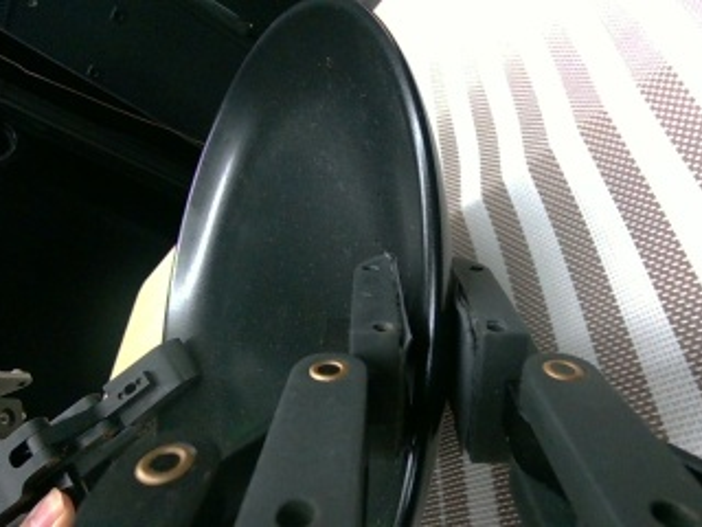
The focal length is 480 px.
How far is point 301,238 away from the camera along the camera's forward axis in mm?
200

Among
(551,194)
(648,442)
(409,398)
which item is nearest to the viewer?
(648,442)

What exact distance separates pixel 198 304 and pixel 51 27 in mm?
1830

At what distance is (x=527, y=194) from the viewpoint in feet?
0.63

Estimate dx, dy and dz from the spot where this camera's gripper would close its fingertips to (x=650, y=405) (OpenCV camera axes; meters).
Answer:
(0.069, 0.031, 0.016)

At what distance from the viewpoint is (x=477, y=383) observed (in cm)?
7.6

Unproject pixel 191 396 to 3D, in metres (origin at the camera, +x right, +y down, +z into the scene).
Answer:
(-0.075, 0.063, 0.230)

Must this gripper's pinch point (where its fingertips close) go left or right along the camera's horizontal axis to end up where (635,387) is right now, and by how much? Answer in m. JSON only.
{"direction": "right", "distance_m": 0.067}

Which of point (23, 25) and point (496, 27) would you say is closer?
point (496, 27)

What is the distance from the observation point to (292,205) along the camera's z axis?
21.0 cm

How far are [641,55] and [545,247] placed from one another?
8.1 centimetres

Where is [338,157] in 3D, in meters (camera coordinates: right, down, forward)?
(-0.004, -0.040, 0.181)

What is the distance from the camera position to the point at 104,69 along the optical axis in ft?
5.45

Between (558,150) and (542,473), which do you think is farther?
(558,150)

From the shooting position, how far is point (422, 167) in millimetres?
95

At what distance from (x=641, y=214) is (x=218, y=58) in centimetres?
187.4

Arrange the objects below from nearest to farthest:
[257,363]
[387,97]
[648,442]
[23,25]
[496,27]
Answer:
[648,442], [387,97], [257,363], [496,27], [23,25]

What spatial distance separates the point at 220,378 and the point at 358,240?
0.10 m

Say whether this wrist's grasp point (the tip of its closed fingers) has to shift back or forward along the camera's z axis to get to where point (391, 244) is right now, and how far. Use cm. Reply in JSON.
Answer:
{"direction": "forward", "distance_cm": 3.1}

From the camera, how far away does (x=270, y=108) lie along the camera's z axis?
0.22 metres

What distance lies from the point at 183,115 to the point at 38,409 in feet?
3.51

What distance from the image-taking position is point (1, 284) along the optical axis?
1.44 m

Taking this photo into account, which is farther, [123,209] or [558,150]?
[123,209]

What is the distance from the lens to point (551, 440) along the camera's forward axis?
5.9 cm

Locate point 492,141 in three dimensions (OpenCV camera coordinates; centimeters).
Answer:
(6.7, -5.8, 22.3)

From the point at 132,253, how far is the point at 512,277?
1.72m

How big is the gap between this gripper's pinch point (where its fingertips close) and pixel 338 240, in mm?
72
